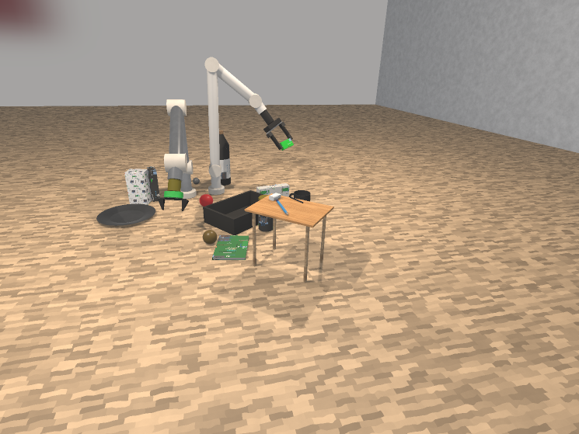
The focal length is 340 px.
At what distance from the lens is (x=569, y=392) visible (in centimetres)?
78.7

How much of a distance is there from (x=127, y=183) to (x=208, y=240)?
2.071ft

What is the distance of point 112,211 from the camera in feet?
5.262

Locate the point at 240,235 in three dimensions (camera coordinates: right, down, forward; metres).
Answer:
(-0.204, 0.076, 1.416)

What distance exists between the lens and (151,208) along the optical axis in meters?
1.640

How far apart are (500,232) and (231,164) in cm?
168.0

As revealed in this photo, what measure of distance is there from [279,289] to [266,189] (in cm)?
74.2

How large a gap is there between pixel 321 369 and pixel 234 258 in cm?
56.1

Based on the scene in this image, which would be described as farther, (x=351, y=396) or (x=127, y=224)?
(x=127, y=224)

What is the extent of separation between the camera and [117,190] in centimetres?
189.1

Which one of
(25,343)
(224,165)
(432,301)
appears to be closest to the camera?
(25,343)

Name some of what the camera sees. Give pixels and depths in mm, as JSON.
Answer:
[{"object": "plate", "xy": [126, 214], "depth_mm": 1591}, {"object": "bottle", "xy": [224, 160], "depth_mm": 1956}, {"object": "book", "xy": [231, 248], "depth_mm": 1319}, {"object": "box", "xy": [153, 183], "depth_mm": 1719}]

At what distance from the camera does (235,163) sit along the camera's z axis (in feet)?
8.061

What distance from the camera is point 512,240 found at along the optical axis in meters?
1.466

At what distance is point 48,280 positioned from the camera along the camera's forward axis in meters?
1.113

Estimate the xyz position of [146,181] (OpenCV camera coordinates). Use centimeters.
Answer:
(-71.1, -17.8, 168.9)

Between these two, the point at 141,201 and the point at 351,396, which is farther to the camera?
the point at 141,201

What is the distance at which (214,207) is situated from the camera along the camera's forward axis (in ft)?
5.107
